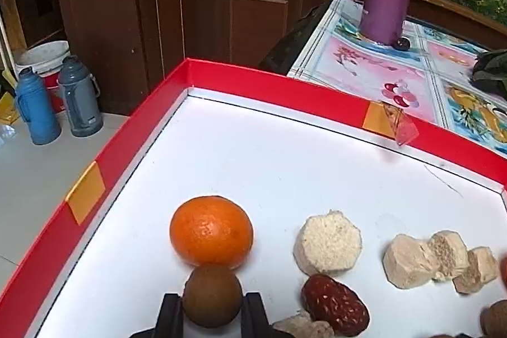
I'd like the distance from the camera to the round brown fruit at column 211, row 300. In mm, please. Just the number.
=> 110
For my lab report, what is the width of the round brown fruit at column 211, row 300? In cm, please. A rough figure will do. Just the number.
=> 2
